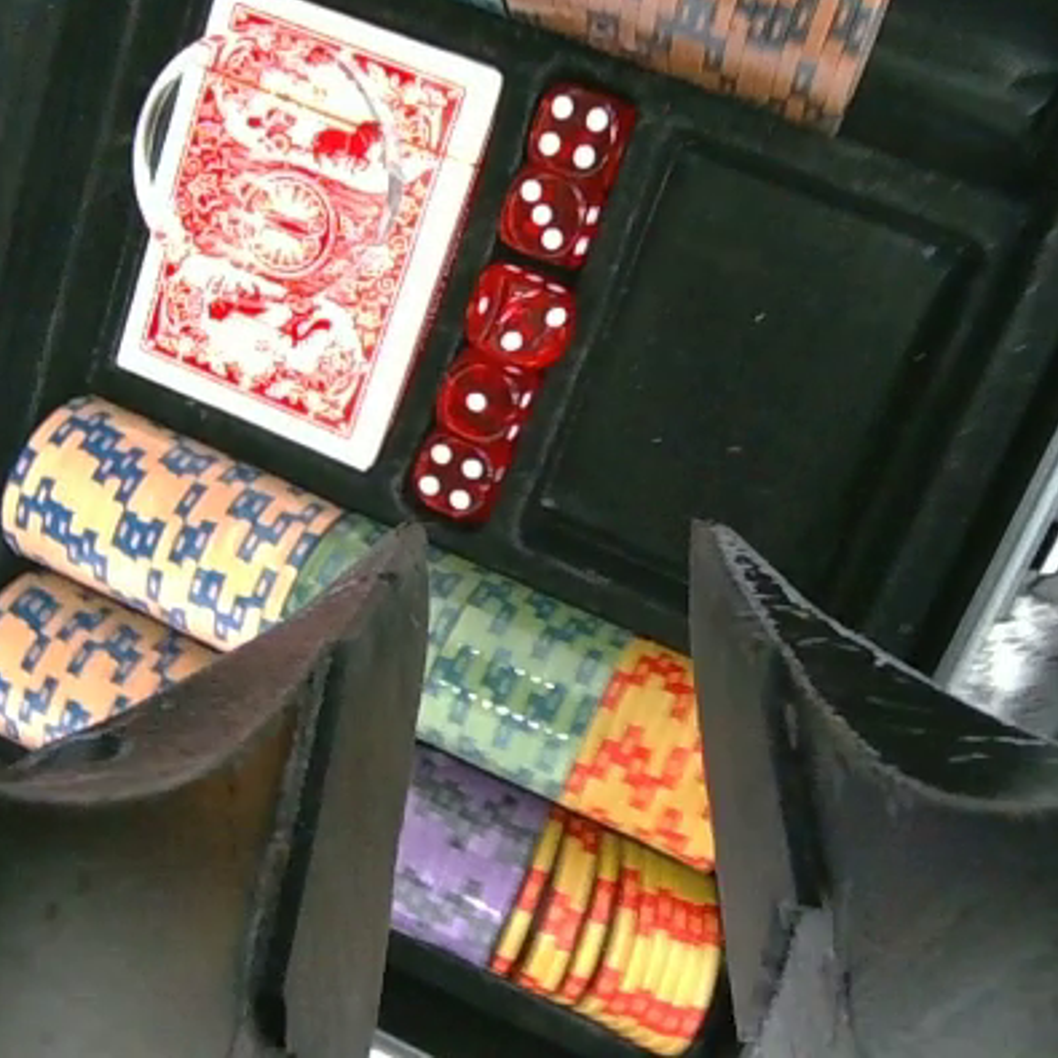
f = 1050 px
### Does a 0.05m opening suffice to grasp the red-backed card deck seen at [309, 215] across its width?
No

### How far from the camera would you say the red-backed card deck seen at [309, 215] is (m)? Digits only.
0.222

